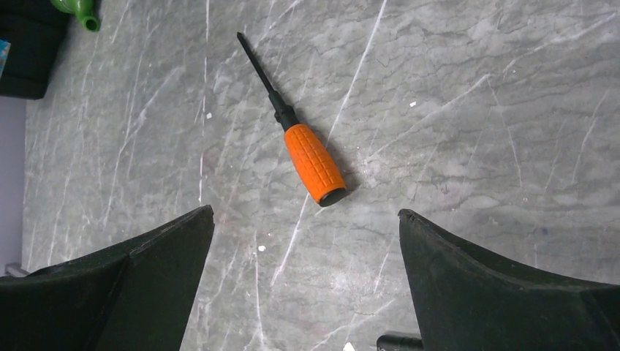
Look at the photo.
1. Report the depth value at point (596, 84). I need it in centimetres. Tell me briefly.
The z-distance from the camera to point (596, 84) is 16.2 cm.
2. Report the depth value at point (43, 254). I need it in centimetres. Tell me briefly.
The z-distance from the camera to point (43, 254) is 53.9 cm.
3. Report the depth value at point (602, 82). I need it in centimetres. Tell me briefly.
The z-distance from the camera to point (602, 82) is 16.1 cm.
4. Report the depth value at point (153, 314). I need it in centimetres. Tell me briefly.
The z-distance from the camera to point (153, 314) is 9.6 cm.
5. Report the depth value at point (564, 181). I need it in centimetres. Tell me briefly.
The z-distance from the camera to point (564, 181) is 16.9 cm.
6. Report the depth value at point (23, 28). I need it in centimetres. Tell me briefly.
The z-distance from the camera to point (23, 28) is 44.6 cm.
